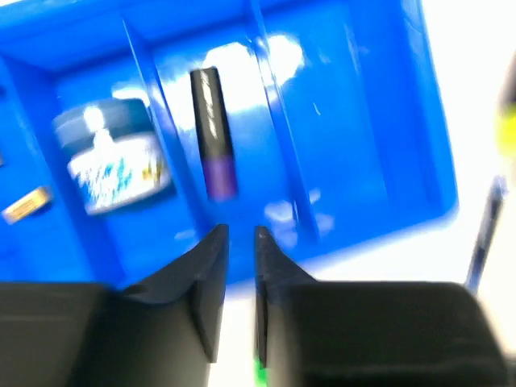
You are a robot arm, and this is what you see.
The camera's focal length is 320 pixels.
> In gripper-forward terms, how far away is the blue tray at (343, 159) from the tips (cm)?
11.8
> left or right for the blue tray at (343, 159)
right
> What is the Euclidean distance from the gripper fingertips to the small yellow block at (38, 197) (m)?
0.187
